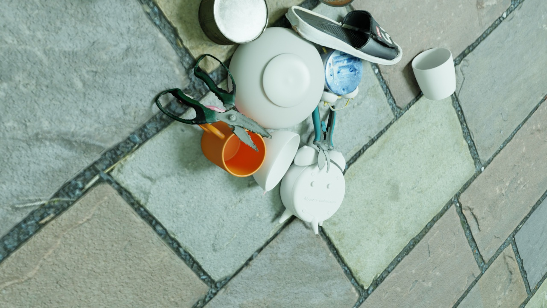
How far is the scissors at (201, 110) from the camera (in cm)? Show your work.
Edges: (198, 58), (270, 138)
Actual size across the line of sight ≈ 16.4 cm
Size in pixels = √((270 − 198)² + (138 − 58)²) = 108 px
Focal length ≈ 390 px
Distance = focal length × actual size / size in pixels = 390 × 16.4 / 108 = 59.2 cm
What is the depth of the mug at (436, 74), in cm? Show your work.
Edges: (434, 47), (434, 100)
Actual size across the line of sight ≈ 11.7 cm
Size in pixels = 100 − 47 = 53 px
Distance = focal length × actual size / size in pixels = 390 × 11.7 / 53 = 86.1 cm
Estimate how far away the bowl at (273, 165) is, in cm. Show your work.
Edges: (283, 130), (263, 193)
Actual size across the line of sight ≈ 11.8 cm
Size in pixels = √((283 − 263)² + (193 − 130)²) = 66 px
Distance = focal length × actual size / size in pixels = 390 × 11.8 / 66 = 69.7 cm
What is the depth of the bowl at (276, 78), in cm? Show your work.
Edges: (276, 27), (276, 129)
Actual size across the line of sight ≈ 17.4 cm
Size in pixels = 129 − 27 = 102 px
Distance = focal length × actual size / size in pixels = 390 × 17.4 / 102 = 66.5 cm
